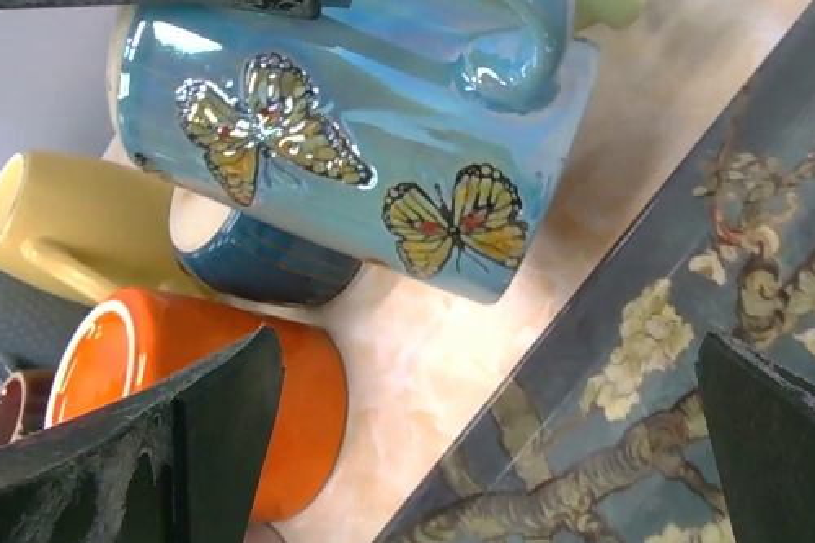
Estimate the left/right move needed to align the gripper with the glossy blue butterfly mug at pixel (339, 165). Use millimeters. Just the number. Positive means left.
37

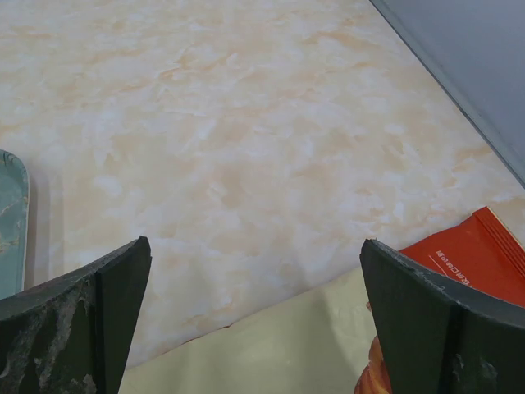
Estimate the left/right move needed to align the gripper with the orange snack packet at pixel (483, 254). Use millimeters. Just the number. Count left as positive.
-137

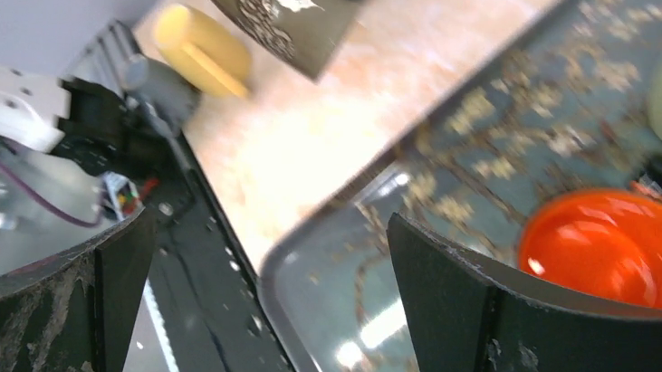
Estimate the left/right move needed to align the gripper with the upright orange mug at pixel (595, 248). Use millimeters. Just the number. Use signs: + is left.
-225

